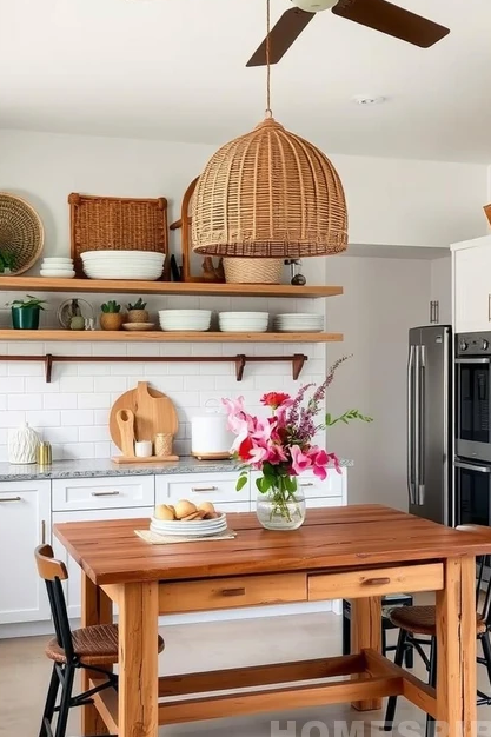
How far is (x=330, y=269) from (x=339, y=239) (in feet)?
16.3

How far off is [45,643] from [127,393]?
152cm

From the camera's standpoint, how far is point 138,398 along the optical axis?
573cm

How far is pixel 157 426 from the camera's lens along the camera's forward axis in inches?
226

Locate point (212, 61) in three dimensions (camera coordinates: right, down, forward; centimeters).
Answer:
(-14, -134, 419)

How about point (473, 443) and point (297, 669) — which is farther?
point (473, 443)

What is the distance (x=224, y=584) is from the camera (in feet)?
10.2

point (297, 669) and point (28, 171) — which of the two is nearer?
point (297, 669)

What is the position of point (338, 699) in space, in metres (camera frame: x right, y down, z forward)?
(0.34, 1.22, 3.50)

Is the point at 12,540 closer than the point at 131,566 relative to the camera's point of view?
No

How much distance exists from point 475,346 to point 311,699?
2480 millimetres

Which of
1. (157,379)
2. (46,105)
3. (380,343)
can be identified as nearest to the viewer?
(46,105)

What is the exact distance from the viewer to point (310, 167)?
9.68 ft

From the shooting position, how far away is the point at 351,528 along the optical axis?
145 inches

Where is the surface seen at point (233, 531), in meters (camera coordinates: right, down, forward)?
(-0.04, 0.61, 3.58)

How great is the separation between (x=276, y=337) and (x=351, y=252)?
1219mm

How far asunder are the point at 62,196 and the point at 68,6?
2.11 m

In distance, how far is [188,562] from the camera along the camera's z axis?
3.03 m

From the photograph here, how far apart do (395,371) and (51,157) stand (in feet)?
12.4

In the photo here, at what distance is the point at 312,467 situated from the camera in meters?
3.33

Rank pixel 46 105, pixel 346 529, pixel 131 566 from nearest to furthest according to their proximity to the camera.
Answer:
pixel 131 566, pixel 346 529, pixel 46 105

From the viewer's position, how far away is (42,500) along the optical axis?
5.03m

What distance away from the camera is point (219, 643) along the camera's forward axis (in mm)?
4976
